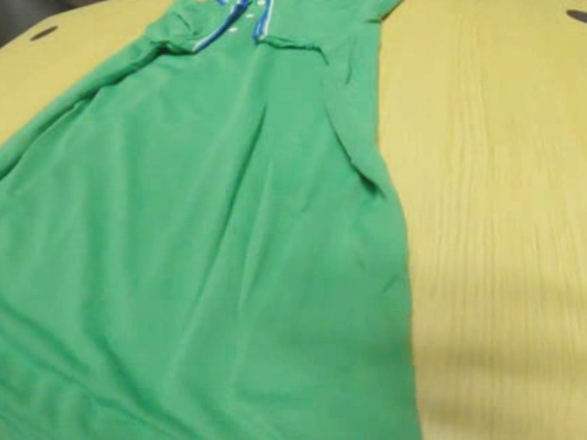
Checking: how far is the point at column 245, row 399 from my camera right now? [cm] Just the number.

15.1

For the log: distance between the collar at column 256, row 13 and the point at column 138, row 30? [cm] Just the number.

16.4

What's the depth of the collar at column 256, row 13 in this frame? [cm] Just the number.

43.4

